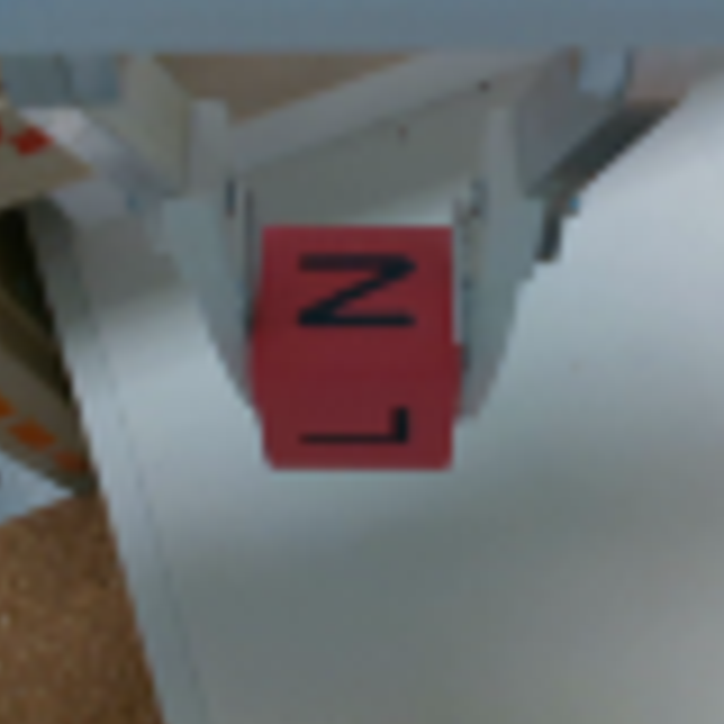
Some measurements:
- Could you figure out which of the spot at pixel <40, 212> and the spot at pixel <529, 475> is farther away?
(A) the spot at pixel <529, 475> (B) the spot at pixel <40, 212>
- B
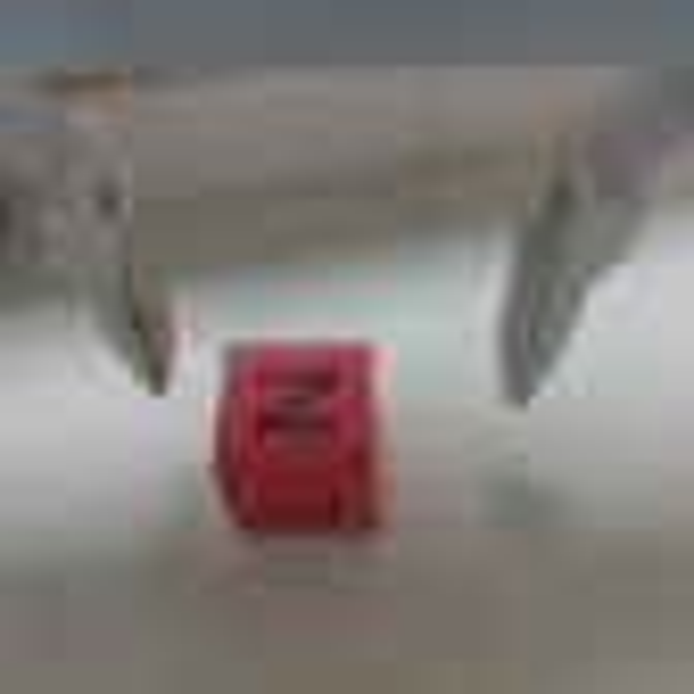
- Could you figure out which of the spot at pixel <648, 367> and the spot at pixel <334, 144> is farther away?
(A) the spot at pixel <648, 367> (B) the spot at pixel <334, 144>
- B
